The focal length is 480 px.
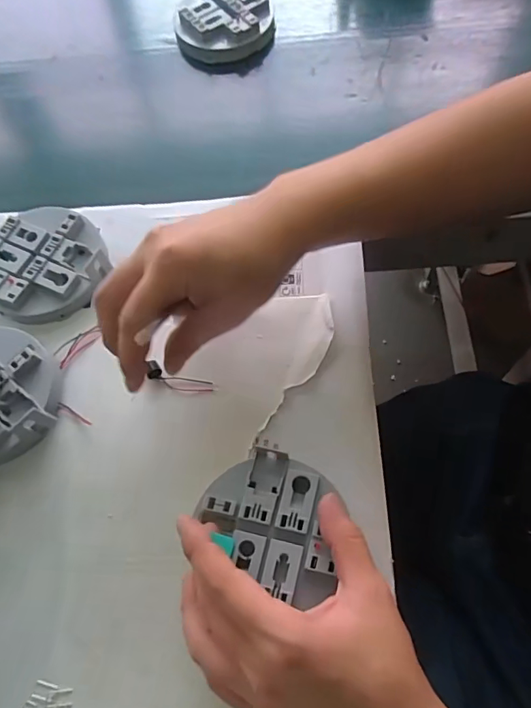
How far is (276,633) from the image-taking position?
0.220 meters

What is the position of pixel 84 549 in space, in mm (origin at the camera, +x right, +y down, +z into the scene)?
(-122, 134, 317)

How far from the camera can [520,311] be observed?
0.992m

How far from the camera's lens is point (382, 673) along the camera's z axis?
216 millimetres

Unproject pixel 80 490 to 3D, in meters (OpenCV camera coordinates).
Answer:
(-0.130, 0.098, 0.337)

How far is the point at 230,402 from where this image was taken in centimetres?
36.2

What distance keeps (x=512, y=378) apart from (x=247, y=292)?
1.885 feet

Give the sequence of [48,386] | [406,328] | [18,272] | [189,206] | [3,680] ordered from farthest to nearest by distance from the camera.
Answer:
[406,328], [189,206], [18,272], [48,386], [3,680]

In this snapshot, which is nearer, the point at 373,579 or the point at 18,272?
the point at 373,579

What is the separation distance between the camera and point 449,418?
18.34 inches

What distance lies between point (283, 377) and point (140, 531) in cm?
14.9

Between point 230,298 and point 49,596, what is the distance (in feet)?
0.745

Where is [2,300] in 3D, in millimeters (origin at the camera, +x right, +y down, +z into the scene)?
(-203, -38, 391)

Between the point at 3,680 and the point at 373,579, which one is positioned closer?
the point at 373,579

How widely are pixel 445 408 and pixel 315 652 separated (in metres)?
0.317

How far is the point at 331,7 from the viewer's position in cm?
63.8

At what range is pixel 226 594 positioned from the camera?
235 mm

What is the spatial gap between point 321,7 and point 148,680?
72.7 centimetres

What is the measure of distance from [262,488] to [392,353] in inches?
38.45

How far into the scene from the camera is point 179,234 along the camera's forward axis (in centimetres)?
29.1

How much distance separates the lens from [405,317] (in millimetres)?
1239

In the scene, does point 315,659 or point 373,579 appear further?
point 373,579

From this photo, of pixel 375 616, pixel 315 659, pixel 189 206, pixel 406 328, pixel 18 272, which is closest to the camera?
pixel 315 659
